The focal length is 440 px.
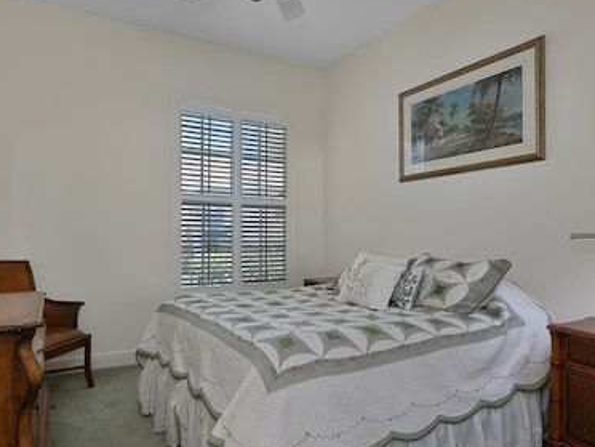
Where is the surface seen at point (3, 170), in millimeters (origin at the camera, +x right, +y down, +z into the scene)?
(-2272, -406, 3283)

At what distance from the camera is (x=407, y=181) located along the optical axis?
3846 mm

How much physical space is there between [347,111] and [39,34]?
111 inches

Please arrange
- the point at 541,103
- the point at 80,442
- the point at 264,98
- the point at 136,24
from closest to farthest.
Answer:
the point at 80,442 → the point at 541,103 → the point at 136,24 → the point at 264,98

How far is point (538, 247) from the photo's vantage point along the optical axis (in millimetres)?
2920

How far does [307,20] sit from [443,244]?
2.18m

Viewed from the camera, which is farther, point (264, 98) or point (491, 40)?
point (264, 98)

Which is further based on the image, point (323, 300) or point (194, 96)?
point (194, 96)

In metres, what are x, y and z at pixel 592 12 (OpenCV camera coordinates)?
(1.66, -1.19, 2.72)

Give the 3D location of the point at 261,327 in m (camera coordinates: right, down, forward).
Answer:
(-0.17, 0.49, 2.04)

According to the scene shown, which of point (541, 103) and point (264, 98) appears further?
point (264, 98)

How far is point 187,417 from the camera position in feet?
6.87

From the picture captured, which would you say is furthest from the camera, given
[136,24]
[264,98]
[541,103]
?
[264,98]

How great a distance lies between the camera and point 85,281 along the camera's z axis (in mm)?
3559

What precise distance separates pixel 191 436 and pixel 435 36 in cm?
334

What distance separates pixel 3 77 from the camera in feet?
10.9

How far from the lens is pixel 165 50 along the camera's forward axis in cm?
402

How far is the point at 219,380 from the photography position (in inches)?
74.9

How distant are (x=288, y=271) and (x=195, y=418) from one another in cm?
277

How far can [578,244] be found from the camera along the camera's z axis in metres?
2.72

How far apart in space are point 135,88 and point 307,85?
1.87m

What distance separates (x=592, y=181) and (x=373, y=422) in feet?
6.29

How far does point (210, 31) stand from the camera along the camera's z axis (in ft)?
13.2
